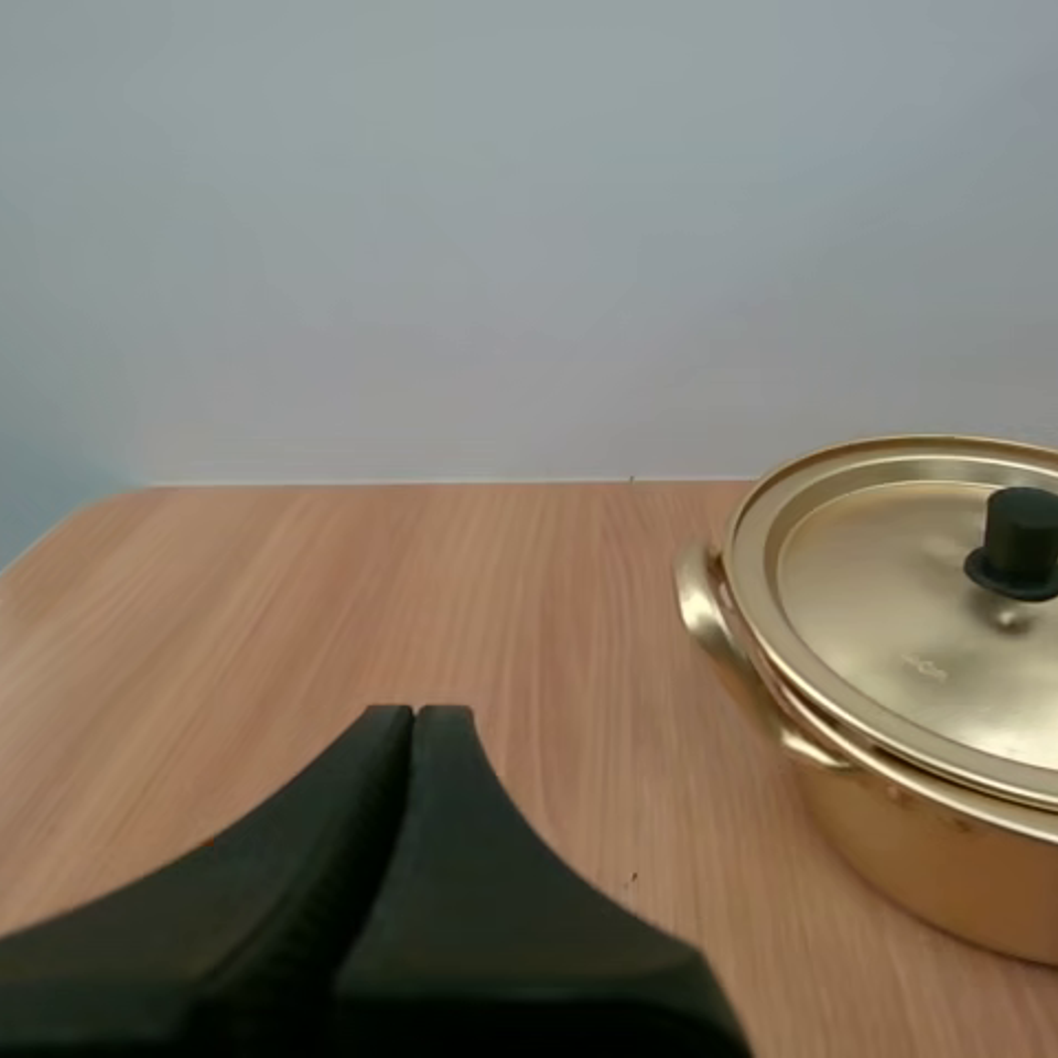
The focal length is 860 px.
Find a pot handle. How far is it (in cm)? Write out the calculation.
Location: (699, 567)
Opposite edges: (679, 556), (815, 768)
Size in the image = √((815 − 679)² + (768 − 556)²) = 252 px
Actual size ≈ 7.1 cm
Depth = focal length × actual size / size in the image = 860 × 7.1 / 252 = 24.2 cm
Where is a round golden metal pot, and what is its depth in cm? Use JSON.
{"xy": [1032, 882], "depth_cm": 20.5}
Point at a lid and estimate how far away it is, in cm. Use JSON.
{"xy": [984, 605], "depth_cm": 24.0}
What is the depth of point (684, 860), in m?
0.264
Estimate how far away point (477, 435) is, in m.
0.489
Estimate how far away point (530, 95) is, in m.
0.389
